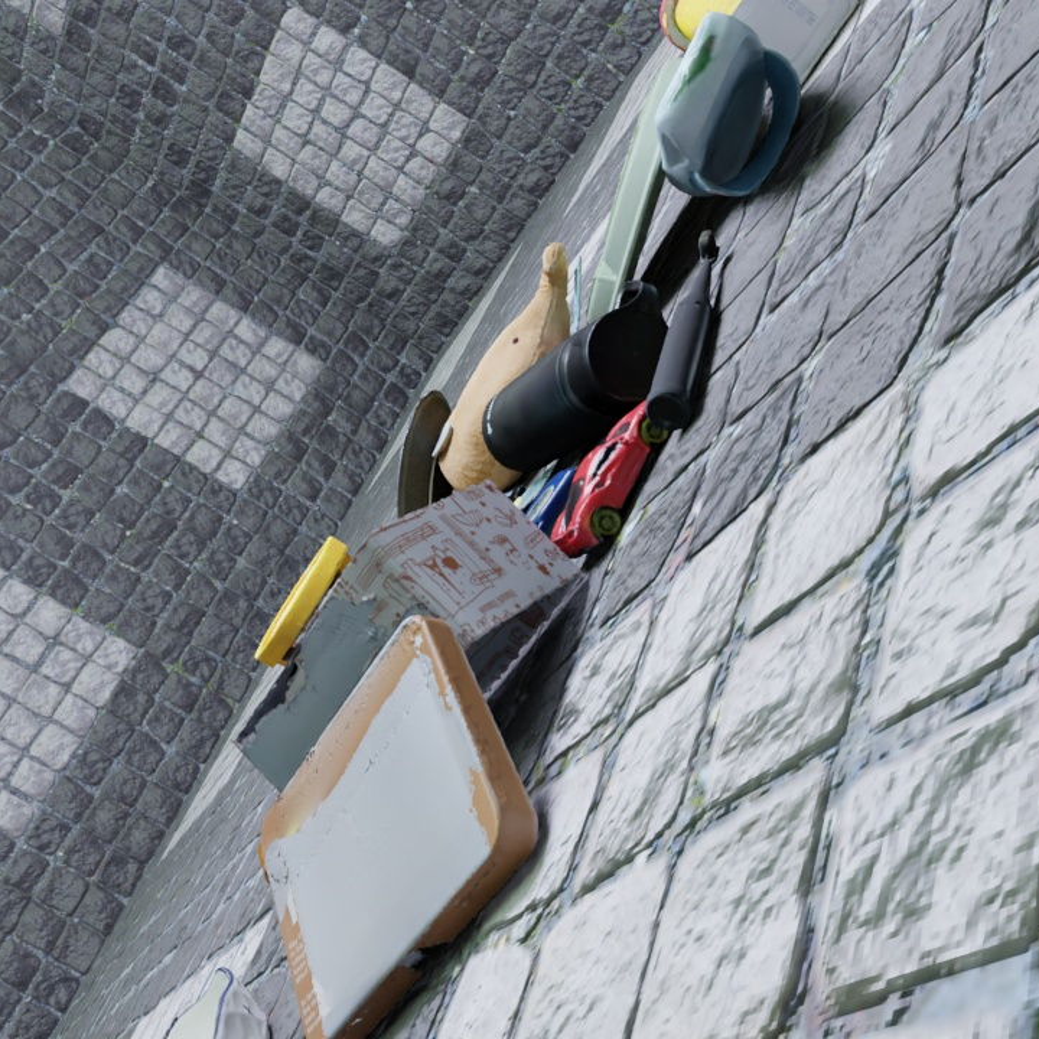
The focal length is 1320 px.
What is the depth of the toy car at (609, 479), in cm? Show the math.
Edge pixels: (647, 402), (569, 556)
Actual span ≈ 9.7 cm
Span in pixels = √((647 - 569)² + (556 - 402)²) = 173 px
Depth = focal length · actual span / span in pixels = 1320 · 9.7 / 173 = 74.0 cm
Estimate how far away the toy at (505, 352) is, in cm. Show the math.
Edge pixels: (552, 242), (464, 490)
Actual span ≈ 21.8 cm
Span in pixels = √((552 - 464)² + (490 - 242)²) = 263 px
Depth = focal length · actual span / span in pixels = 1320 · 21.8 / 263 = 109.4 cm
